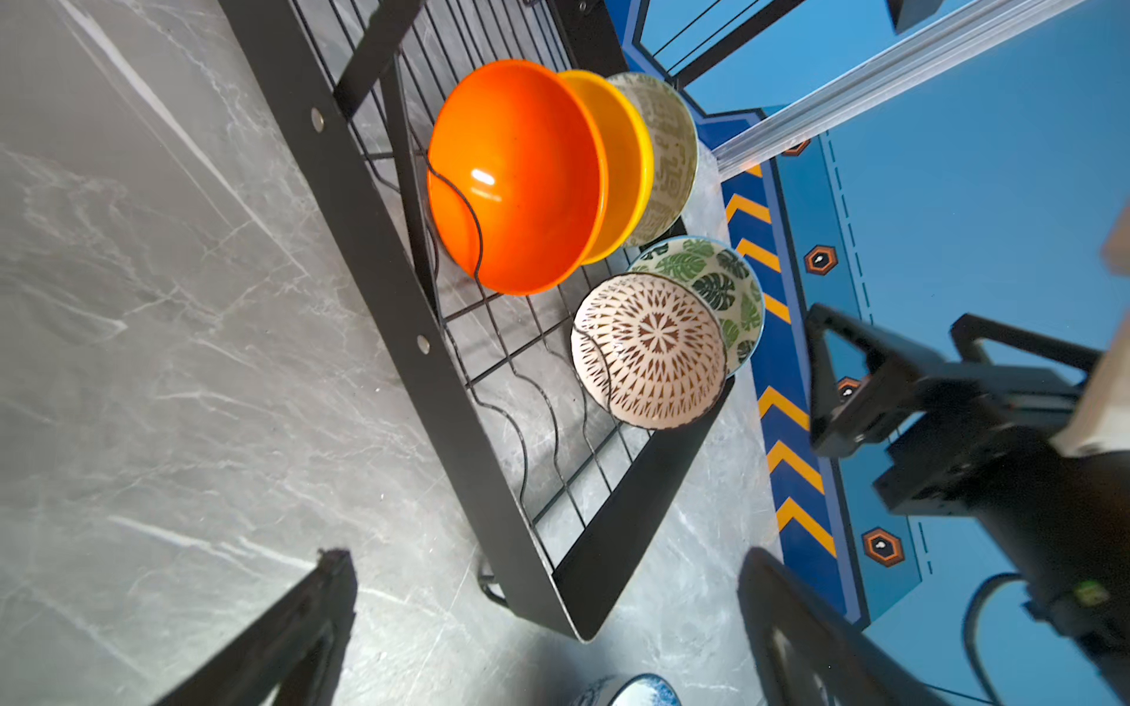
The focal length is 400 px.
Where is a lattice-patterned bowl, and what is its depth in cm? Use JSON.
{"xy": [649, 349], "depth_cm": 31.2}
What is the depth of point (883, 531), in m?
0.547
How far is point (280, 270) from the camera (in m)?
0.193
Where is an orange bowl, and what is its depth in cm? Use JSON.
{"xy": [515, 148], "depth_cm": 23.1}
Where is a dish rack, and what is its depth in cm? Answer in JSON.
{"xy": [567, 481], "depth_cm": 29.9}
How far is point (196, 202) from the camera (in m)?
0.175
